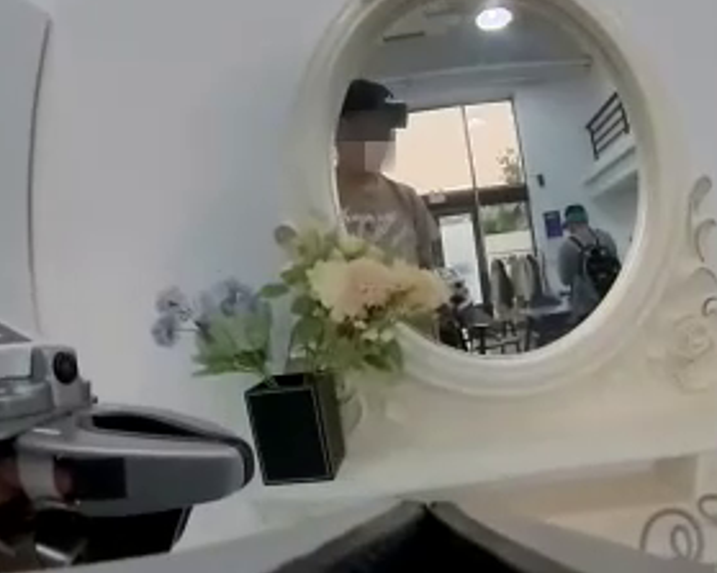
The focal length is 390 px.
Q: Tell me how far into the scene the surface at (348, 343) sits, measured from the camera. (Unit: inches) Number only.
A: 17.5
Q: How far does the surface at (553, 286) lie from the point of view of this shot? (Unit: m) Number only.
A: 0.541
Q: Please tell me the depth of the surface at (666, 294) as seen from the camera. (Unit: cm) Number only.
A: 42.4
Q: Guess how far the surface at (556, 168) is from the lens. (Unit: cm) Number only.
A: 54.8
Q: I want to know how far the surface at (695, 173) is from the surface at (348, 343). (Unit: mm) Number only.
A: 525
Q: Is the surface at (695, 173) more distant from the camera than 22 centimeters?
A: Yes.
